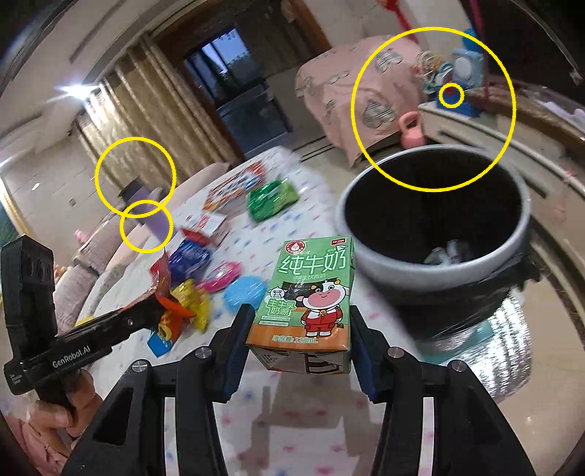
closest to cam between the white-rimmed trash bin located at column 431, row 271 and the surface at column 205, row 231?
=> white-rimmed trash bin located at column 431, row 271
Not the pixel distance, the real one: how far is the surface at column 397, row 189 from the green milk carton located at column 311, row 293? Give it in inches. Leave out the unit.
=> 9.3
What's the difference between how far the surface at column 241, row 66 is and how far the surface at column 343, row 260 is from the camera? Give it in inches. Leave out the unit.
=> 97.0
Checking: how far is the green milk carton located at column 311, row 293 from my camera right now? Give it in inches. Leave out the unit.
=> 4.4
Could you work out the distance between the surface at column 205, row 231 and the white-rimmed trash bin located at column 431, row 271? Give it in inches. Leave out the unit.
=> 13.4
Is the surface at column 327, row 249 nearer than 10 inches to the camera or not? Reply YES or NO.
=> YES
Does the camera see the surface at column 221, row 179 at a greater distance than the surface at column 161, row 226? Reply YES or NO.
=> YES
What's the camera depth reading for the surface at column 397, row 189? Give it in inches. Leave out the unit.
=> 10.9
